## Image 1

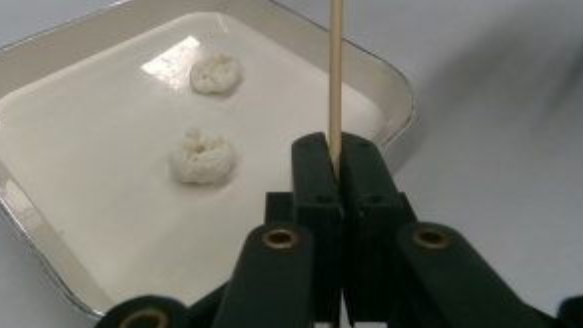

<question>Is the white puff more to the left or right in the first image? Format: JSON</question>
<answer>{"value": "left"}</answer>
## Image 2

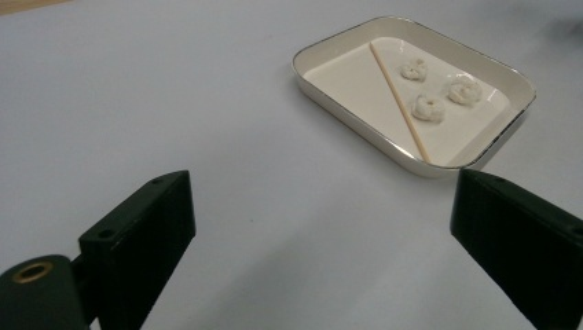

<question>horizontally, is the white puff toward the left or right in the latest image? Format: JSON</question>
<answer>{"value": "right"}</answer>
